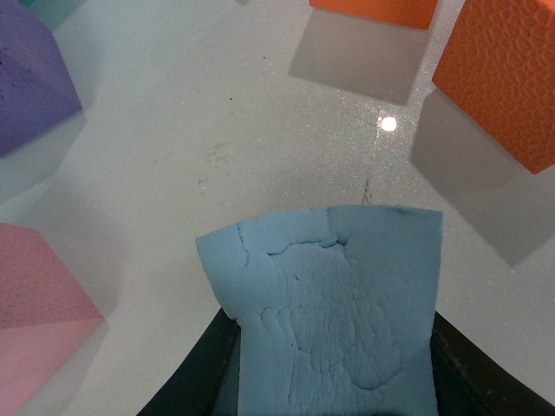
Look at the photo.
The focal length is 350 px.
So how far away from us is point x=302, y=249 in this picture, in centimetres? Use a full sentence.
Relative to the camera, point x=302, y=249 sits at a depth of 8 centimetres.

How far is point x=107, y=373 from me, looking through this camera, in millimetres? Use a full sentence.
Point x=107, y=373 has a depth from the camera of 158 millimetres.

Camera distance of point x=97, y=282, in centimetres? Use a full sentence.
The range from the camera to point x=97, y=282 is 17 centimetres.

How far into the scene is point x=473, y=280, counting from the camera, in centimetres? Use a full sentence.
The distance from the camera to point x=473, y=280 is 14 centimetres.

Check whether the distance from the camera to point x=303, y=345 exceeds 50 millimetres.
yep

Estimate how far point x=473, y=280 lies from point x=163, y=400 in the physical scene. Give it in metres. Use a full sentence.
The distance separating point x=163, y=400 and point x=473, y=280 is roughly 0.13 metres.

